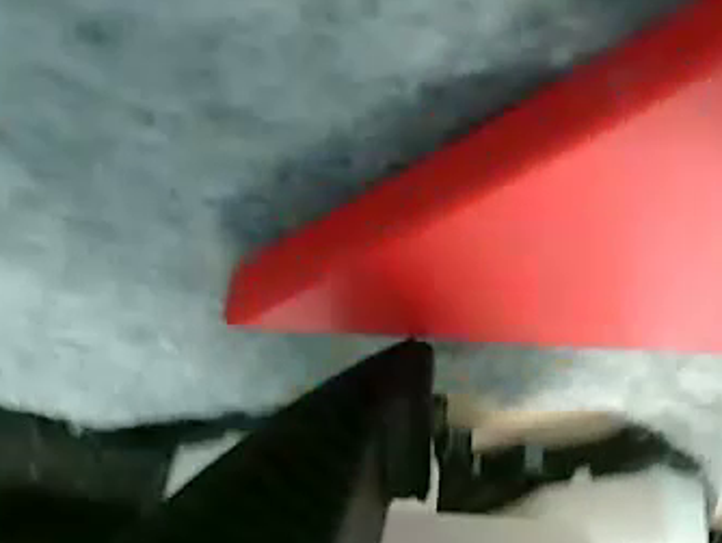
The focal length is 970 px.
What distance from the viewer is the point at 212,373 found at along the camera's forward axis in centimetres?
15.2

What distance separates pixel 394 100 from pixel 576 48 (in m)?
0.02

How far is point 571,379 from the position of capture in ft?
0.46

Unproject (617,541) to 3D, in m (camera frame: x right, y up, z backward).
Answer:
(0.043, -0.046, -0.166)

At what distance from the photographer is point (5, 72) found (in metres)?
0.10

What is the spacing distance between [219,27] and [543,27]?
0.095 feet

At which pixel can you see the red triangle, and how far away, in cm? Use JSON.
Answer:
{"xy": [643, 210], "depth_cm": 9.2}

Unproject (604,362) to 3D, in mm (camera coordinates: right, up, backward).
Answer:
(33, -13, -133)

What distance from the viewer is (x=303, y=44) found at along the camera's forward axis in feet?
0.29

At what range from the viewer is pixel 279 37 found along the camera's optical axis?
0.09 meters

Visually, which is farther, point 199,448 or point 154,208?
point 199,448

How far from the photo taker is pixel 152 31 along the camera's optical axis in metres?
0.09

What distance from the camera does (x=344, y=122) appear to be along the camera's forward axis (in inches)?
3.80

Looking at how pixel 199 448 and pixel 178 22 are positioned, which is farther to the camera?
pixel 199 448

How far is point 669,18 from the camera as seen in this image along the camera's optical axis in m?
0.08

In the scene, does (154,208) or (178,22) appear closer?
(178,22)

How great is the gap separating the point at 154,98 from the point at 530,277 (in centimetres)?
4.3
